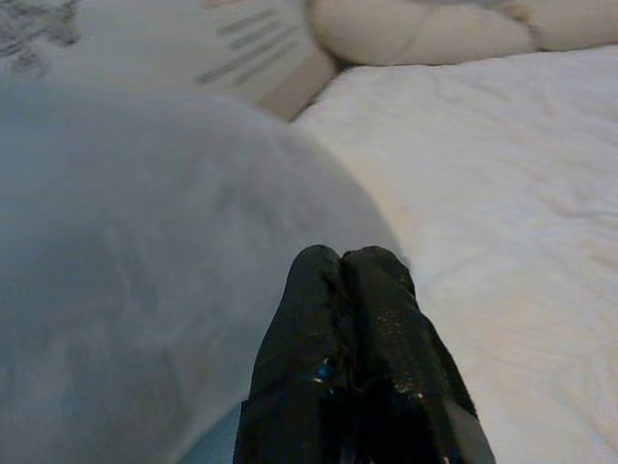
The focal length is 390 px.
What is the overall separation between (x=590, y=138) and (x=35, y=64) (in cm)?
61.5

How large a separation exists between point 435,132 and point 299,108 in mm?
264

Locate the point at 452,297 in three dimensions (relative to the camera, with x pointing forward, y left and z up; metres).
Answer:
(0.315, -0.116, -0.054)

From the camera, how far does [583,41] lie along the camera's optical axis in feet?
2.721

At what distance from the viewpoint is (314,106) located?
29.61 inches

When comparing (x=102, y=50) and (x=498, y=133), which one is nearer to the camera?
(x=102, y=50)

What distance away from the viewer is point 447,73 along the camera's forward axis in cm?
81.1

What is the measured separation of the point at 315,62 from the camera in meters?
0.829

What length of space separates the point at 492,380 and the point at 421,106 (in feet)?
1.735

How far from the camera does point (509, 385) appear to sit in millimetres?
249

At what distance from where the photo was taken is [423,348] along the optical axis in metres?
0.063

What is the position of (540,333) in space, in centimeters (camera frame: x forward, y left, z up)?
(27.8, -16.5, -7.3)

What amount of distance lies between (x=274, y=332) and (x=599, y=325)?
30.2 centimetres

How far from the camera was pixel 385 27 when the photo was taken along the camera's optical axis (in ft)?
2.879

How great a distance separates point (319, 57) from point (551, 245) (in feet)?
2.203

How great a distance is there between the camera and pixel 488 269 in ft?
1.103

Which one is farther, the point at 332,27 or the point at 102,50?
the point at 332,27

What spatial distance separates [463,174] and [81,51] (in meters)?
0.418

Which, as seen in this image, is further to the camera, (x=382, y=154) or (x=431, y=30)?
(x=431, y=30)

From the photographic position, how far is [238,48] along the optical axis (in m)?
0.561

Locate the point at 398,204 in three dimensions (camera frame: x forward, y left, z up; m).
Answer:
(0.435, -0.100, 0.028)

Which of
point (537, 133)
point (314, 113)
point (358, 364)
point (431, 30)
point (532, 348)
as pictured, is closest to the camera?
point (358, 364)

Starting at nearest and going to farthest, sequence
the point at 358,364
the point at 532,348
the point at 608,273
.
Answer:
the point at 358,364 < the point at 532,348 < the point at 608,273
